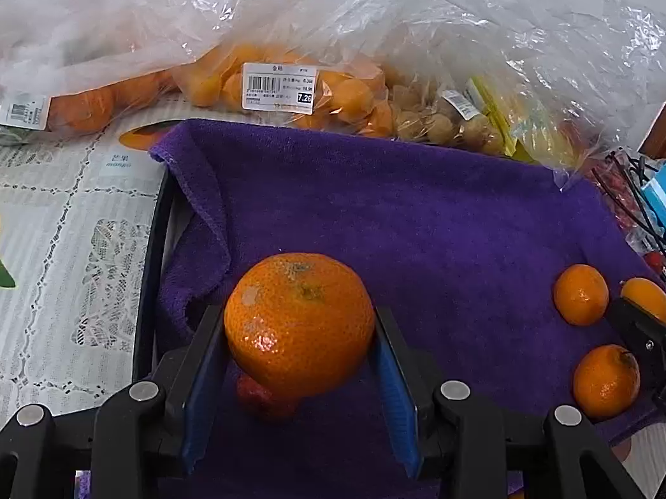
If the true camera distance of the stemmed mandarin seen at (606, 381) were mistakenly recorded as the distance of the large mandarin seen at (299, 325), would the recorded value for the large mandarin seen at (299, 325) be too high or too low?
Too high.
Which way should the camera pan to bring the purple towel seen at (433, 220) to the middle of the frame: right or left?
Right.
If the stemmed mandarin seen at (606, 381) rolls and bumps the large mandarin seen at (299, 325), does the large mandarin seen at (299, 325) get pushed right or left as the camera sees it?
Left.
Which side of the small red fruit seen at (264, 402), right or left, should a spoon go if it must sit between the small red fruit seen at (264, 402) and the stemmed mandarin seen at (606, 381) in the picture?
Right.
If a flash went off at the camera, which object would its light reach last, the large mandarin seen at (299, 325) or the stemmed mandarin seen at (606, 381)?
The stemmed mandarin.
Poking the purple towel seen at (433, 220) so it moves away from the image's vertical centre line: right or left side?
Left.
